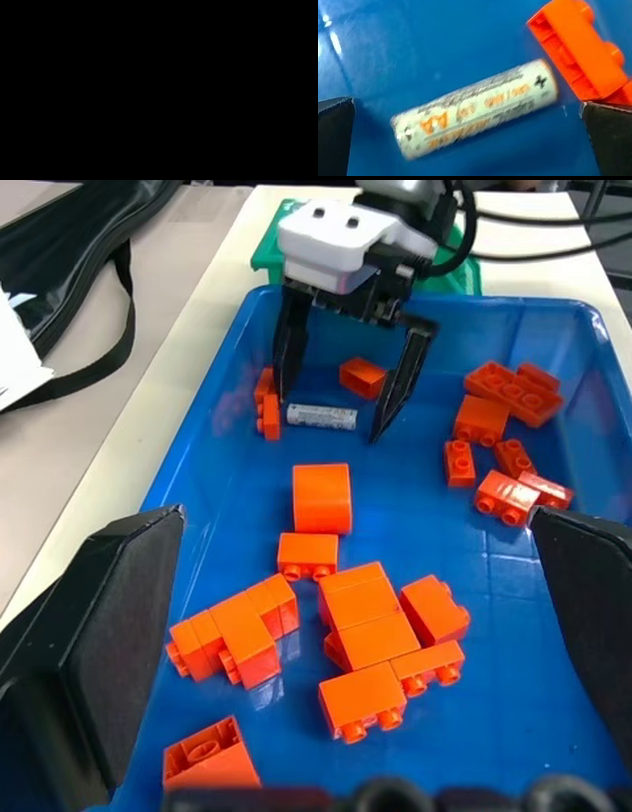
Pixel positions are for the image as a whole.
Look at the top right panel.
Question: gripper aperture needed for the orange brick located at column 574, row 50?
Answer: 1.4 centimeters

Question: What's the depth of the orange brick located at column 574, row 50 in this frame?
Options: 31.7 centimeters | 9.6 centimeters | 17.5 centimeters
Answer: 9.6 centimeters

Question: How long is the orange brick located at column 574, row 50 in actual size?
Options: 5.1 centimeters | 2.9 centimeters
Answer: 2.9 centimeters

